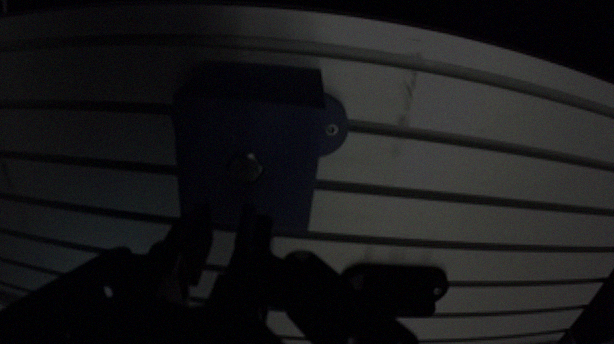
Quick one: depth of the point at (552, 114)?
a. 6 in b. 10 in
b. 10 in
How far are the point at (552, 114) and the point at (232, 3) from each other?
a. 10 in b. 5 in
a. 10 in
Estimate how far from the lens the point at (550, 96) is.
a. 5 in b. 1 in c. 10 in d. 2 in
c. 10 in
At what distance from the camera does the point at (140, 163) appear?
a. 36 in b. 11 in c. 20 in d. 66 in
b. 11 in
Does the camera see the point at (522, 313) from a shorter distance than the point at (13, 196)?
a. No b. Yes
a. No
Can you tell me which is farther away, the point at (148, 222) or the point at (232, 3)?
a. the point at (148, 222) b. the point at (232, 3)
a. the point at (148, 222)
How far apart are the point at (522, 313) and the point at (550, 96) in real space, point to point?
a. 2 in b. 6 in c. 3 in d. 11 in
d. 11 in
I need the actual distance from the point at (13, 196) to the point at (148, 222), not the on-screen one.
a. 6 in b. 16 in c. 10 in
a. 6 in
